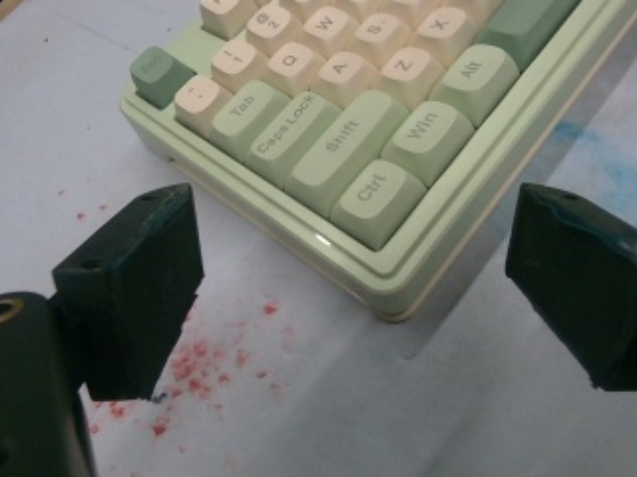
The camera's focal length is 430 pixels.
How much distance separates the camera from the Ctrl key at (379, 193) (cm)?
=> 11.4 centimeters.
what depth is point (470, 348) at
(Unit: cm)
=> 11.6 centimeters from the camera.
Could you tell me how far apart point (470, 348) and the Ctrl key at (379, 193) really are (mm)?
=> 49 millimeters
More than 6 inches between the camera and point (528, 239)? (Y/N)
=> N
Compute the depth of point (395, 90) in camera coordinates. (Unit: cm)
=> Looks like 12.9 centimeters.
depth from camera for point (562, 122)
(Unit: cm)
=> Estimated at 13.7 centimeters.
